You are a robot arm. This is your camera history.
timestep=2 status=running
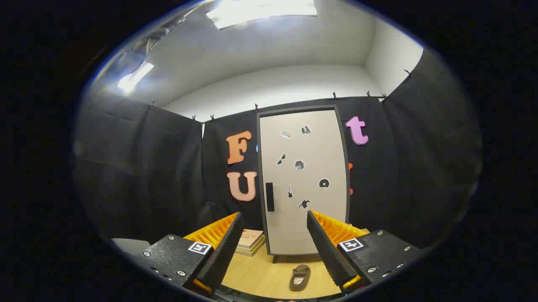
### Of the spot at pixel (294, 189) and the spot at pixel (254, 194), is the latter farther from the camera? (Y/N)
Y.

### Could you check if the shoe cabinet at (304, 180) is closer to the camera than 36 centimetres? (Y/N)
N.

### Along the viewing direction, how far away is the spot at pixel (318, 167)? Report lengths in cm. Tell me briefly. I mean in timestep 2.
Depth: 51.6 centimetres.

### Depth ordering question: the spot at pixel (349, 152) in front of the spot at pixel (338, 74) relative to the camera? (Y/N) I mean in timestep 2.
Y.

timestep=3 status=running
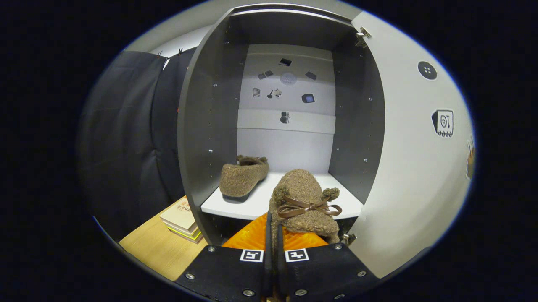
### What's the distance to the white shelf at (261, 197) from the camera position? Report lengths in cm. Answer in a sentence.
It's 28.5 centimetres away.

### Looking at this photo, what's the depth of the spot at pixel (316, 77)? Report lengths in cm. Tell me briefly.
40.8 centimetres, roughly.

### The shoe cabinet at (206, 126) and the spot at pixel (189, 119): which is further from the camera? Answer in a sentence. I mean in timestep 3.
The shoe cabinet at (206, 126) sits farther back.

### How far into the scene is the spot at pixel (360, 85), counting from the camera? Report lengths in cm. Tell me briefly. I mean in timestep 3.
Roughly 24.5 centimetres from the viewpoint.

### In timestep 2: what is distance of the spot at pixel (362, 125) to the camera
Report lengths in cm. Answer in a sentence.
I'd estimate 99.2 centimetres.

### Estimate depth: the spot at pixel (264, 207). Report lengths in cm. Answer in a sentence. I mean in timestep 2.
The camera is 53.9 centimetres from the spot at pixel (264, 207).

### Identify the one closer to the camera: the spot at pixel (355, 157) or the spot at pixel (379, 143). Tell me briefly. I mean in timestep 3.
Looks like the spot at pixel (379, 143).

